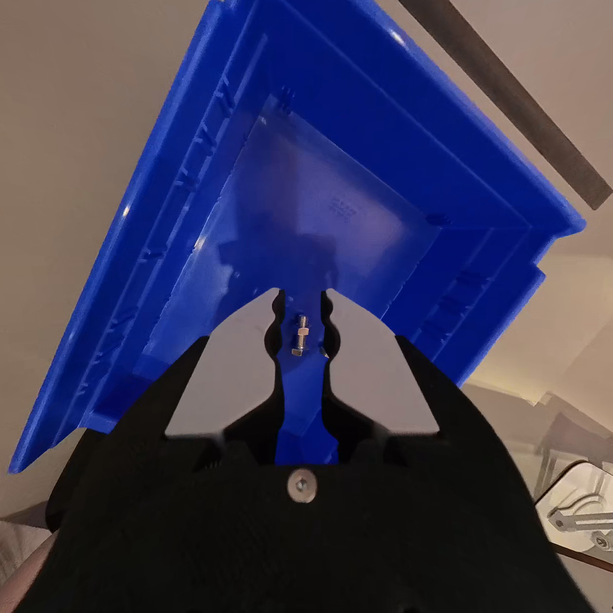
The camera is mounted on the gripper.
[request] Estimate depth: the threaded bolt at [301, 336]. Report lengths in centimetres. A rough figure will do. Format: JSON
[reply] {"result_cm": 24}
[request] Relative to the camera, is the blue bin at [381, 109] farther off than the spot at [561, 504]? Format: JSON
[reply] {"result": false}
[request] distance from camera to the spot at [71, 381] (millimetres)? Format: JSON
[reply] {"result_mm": 143}
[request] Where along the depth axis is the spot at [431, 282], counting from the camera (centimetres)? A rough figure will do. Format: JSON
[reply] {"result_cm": 22}
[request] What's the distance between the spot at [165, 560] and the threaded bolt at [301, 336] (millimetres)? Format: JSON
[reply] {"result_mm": 196}
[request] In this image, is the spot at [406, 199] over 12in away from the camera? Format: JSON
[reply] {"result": false}
